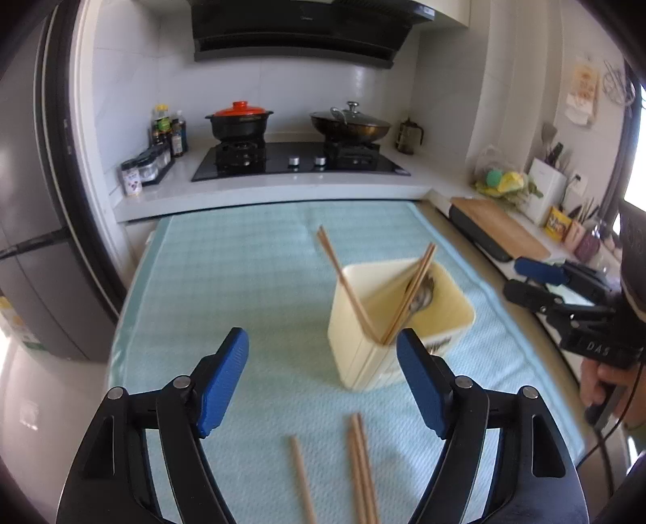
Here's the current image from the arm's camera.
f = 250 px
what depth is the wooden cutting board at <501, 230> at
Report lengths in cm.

Somewhere near 55.5 cm.

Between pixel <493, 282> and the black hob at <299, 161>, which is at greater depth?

The black hob at <299, 161>, by depth.

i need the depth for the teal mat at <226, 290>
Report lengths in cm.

The camera is 43.0 cm from the teal mat at <226, 290>.

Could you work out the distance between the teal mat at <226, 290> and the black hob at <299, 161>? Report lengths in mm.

Around 546 mm, point to point.

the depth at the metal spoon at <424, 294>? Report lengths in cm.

Approximately 34.1 cm.

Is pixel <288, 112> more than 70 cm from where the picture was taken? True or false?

true

